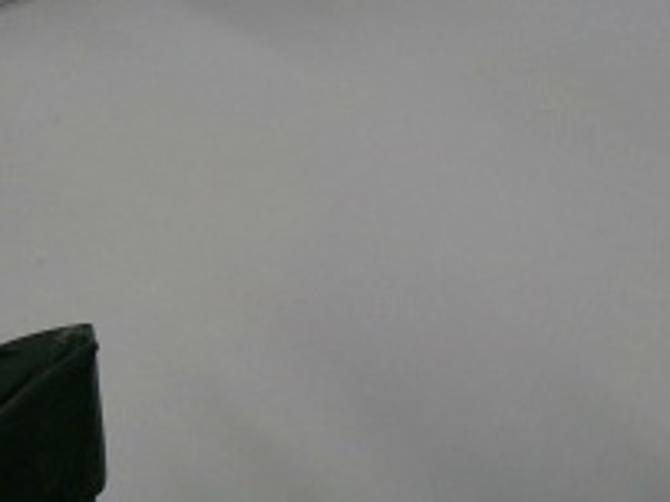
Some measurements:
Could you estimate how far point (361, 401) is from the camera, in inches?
7.1 in.

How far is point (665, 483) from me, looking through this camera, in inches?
6.2 in.

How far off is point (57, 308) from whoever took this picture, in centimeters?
20.8 cm.

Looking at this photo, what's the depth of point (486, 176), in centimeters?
24.2 cm.

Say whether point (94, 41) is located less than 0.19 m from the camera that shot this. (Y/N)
N.

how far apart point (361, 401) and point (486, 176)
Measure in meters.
0.099 m.

